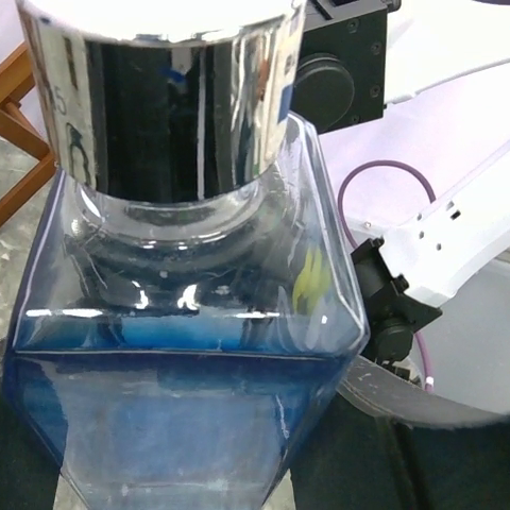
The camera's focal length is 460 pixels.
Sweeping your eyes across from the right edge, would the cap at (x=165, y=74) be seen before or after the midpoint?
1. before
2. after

2

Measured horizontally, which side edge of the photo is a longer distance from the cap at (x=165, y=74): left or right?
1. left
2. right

2

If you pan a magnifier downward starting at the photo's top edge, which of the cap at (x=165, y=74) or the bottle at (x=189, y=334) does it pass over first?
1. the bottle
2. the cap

2

